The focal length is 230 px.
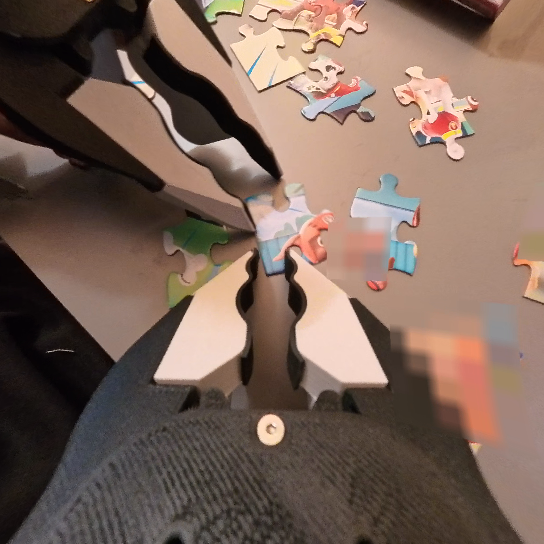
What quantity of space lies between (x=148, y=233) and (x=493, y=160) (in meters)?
0.257

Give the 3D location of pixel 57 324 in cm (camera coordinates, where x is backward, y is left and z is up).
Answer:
(-15.4, 14.4, -3.6)

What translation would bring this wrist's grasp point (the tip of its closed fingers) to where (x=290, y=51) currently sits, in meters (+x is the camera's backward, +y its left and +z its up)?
(-0.045, -0.016, 0.177)

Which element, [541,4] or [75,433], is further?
[541,4]

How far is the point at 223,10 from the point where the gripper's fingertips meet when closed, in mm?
235

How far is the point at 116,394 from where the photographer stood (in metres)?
0.060

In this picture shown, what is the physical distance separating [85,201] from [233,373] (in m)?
0.182

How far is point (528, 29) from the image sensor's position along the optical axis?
0.194 meters

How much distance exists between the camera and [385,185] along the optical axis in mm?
166

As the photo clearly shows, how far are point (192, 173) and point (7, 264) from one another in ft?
0.544

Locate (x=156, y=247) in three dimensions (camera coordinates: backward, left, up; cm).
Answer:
(-16.0, 8.1, 1.7)

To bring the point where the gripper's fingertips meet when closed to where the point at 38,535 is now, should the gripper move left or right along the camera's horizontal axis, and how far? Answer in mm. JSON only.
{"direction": "left", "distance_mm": 40}

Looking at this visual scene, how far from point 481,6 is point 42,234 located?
0.381 metres

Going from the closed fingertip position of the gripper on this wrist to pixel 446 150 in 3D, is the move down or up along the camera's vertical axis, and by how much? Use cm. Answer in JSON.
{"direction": "up", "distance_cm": 7.7}

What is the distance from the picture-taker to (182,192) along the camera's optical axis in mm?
112

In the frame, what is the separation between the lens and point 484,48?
191 mm

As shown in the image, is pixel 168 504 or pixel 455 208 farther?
pixel 455 208

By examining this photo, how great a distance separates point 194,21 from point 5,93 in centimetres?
8.8

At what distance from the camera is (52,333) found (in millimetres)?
153

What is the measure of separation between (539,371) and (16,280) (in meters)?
0.345

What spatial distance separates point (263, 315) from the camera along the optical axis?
0.486 feet

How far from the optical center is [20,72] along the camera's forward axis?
0.243ft

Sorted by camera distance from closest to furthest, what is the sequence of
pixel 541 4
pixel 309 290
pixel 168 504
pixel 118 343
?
pixel 168 504, pixel 309 290, pixel 118 343, pixel 541 4

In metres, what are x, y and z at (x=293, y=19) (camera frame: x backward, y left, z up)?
(-0.203, -0.019, 0.225)

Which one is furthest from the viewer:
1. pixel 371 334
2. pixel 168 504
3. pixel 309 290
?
pixel 309 290

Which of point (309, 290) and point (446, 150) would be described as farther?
point (446, 150)

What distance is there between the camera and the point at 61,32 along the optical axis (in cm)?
7.7
